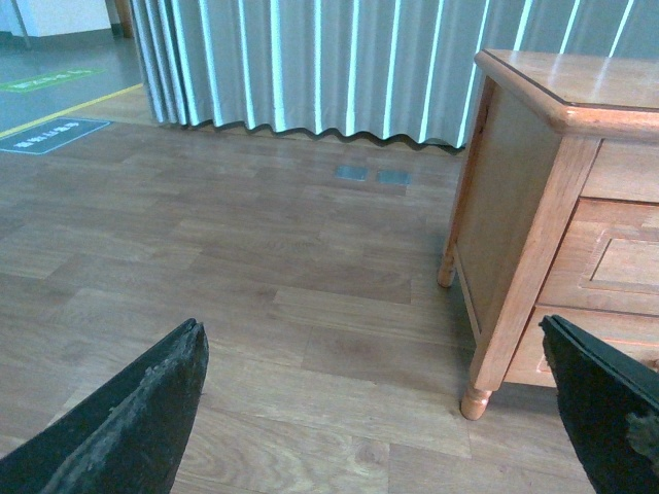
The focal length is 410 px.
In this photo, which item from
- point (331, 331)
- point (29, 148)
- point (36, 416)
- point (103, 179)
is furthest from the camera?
point (29, 148)

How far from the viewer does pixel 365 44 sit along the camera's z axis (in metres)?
1.670

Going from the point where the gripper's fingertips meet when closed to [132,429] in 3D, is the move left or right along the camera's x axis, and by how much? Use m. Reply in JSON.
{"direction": "left", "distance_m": 0.043}

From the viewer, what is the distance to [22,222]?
46.05 inches

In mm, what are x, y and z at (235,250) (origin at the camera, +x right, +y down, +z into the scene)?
(-251, -7, 1095)

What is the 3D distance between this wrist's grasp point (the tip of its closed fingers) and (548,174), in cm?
40.5

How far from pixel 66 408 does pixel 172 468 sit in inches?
29.76

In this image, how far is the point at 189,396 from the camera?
0.089 metres

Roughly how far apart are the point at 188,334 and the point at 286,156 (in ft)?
5.454

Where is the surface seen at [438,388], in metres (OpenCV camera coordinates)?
(0.196, 0.244, 0.736)

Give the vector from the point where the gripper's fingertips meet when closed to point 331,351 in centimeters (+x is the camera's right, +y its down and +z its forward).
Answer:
(-0.7, 17.5, 70.6)

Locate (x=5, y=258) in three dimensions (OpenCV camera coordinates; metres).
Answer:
(-0.818, 0.014, 1.027)

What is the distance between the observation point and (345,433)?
65.6 cm

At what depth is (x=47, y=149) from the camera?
1656 millimetres

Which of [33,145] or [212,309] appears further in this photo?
[33,145]

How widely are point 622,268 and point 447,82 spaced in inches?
57.37

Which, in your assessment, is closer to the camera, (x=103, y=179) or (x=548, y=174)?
(x=548, y=174)

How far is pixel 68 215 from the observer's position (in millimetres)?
1214

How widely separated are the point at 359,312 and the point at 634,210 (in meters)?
0.567

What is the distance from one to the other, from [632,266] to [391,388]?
0.421 m

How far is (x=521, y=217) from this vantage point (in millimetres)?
489

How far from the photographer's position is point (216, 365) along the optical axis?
766 millimetres

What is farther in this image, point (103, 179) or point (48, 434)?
point (103, 179)

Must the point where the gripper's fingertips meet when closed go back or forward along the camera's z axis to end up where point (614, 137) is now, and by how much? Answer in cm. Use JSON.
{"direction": "forward", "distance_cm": 28.5}

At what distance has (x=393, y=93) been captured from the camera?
1754mm

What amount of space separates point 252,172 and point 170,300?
0.750 meters

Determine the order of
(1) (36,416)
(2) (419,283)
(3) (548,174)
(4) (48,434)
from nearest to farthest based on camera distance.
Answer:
(4) (48,434), (3) (548,174), (1) (36,416), (2) (419,283)
